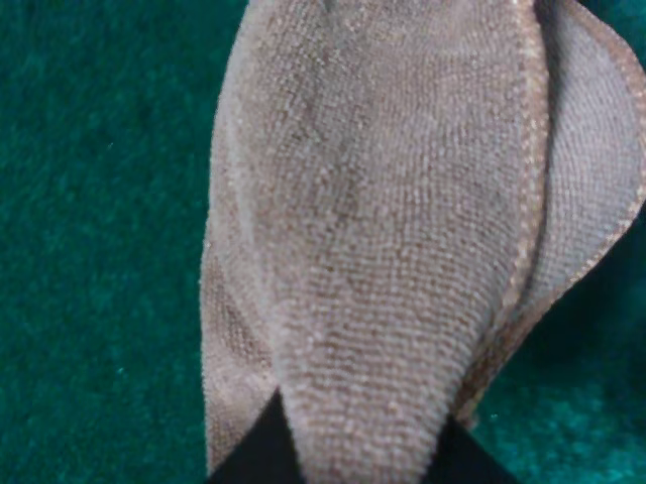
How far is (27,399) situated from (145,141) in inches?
5.03

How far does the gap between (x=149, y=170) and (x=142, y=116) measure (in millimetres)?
22

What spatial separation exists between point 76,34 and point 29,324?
4.86 inches

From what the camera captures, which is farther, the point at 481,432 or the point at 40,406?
the point at 40,406

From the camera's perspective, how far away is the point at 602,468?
0.768ft

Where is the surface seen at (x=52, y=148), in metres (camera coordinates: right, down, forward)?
(-0.111, -0.037, 0.254)

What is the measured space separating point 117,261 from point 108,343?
0.036 meters

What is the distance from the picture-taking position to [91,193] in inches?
10.01

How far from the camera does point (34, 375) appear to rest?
0.271 meters

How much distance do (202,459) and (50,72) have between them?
6.76 inches

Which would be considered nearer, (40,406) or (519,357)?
(519,357)

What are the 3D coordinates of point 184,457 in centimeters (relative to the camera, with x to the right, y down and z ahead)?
(-5.9, 9.3, 26.4)

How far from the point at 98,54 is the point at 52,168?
5.1 cm

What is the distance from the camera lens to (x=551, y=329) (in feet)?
0.752

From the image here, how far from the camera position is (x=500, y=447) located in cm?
23.9

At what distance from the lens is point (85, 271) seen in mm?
260

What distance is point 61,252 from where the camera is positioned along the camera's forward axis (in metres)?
0.260

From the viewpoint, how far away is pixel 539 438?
23.6 centimetres

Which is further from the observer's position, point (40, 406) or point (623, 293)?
point (40, 406)

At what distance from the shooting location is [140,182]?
0.819 ft

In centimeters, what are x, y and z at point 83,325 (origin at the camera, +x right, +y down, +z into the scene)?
(-10.2, 3.7, 26.3)
